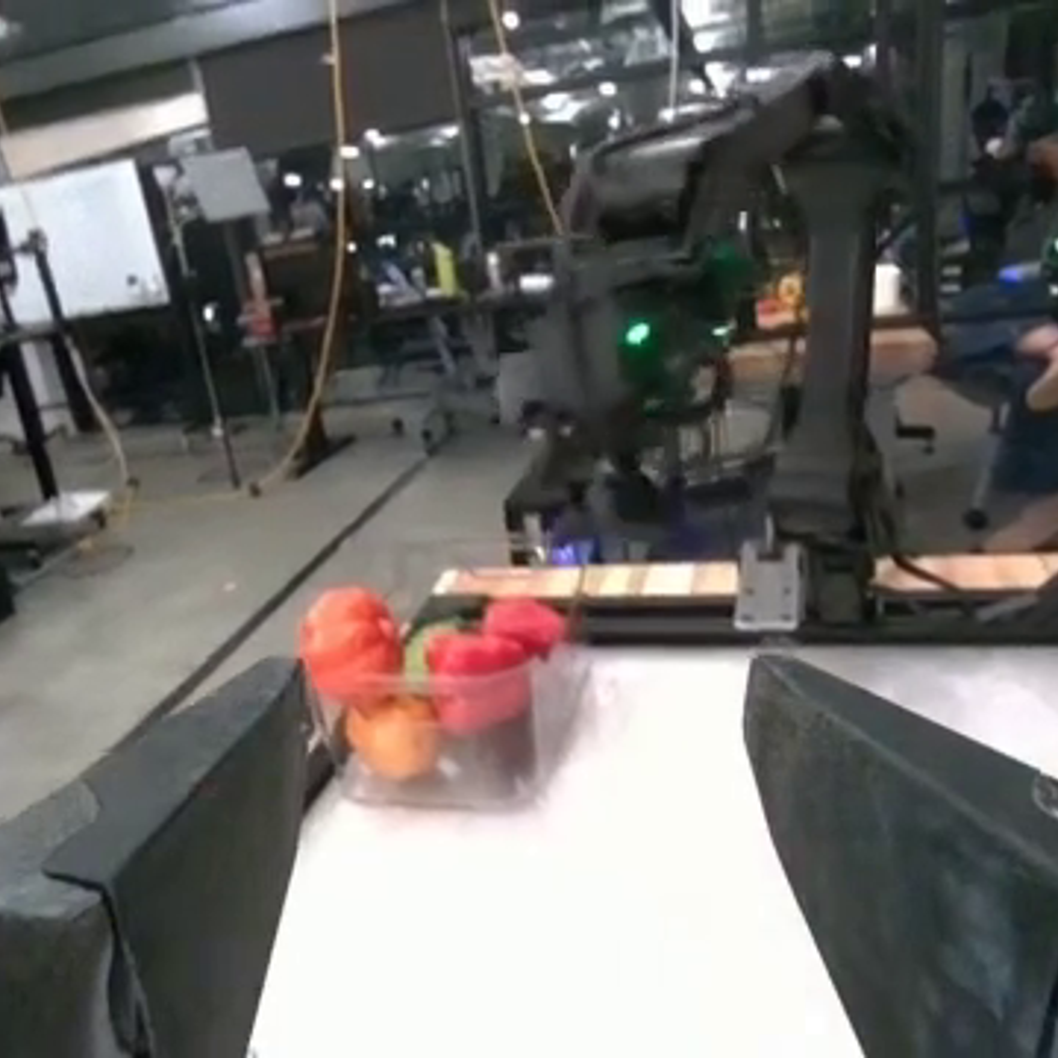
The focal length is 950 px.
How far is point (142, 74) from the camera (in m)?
4.864
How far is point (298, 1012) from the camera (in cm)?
50.6
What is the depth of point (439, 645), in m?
0.692
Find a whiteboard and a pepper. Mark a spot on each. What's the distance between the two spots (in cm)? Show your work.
Whiteboard: pixel (86, 207), depth ≈ 450.8 cm
Pepper: pixel (477, 662), depth ≈ 67.7 cm
Offset across the image ≈ 238.3 cm
Depth offset = 450.8 - 67.7 = 383.1 cm
Distance = sqrt(offset across the image^2 + depth offset^2) = sqrt(238.3^2 + 383.1^2) = 451.2 cm
